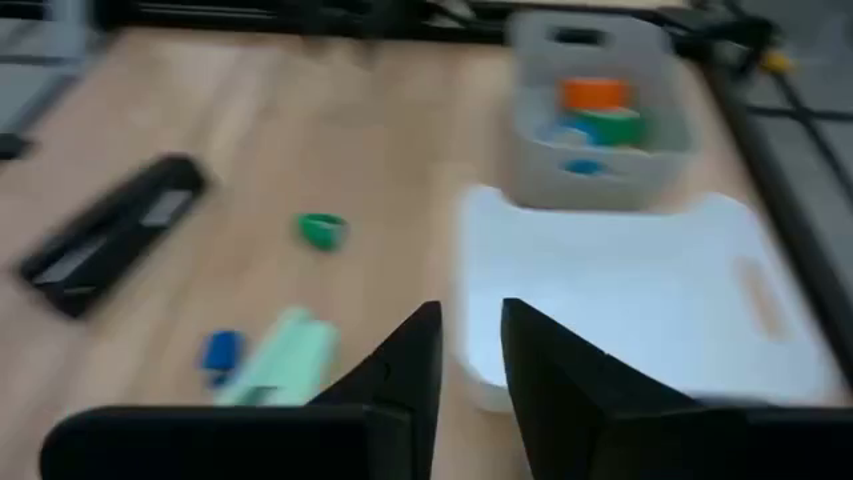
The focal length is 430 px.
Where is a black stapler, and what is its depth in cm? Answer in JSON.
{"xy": [77, 264], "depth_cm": 31.4}
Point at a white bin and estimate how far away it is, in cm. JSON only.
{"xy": [629, 55], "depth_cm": 43.7}
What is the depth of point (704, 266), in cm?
31.0
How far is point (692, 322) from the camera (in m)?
0.319
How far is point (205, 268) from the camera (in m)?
0.353
